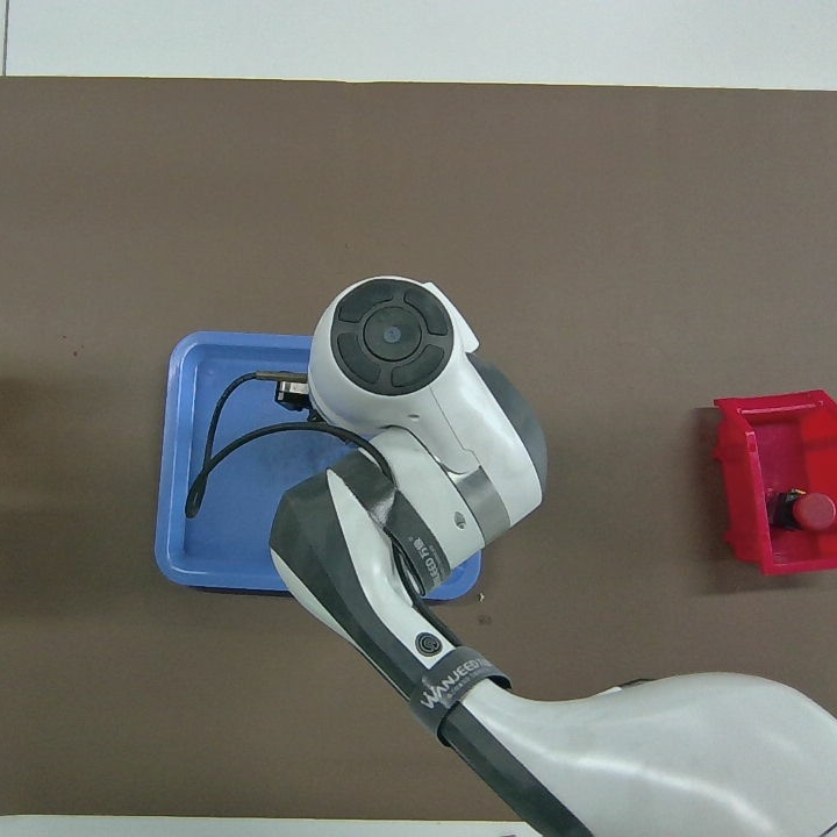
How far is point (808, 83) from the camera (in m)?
0.902
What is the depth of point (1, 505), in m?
0.842
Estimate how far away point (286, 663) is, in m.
0.830
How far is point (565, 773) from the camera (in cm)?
36.8
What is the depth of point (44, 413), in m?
0.856
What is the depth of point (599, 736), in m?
0.368
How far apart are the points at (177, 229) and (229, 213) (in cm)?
6.1
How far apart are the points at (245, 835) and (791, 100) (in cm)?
99.1
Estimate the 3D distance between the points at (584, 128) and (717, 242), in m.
0.195
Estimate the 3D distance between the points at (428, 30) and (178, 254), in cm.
38.4
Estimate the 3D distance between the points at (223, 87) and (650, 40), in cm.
48.8
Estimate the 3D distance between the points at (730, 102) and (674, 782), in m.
0.805
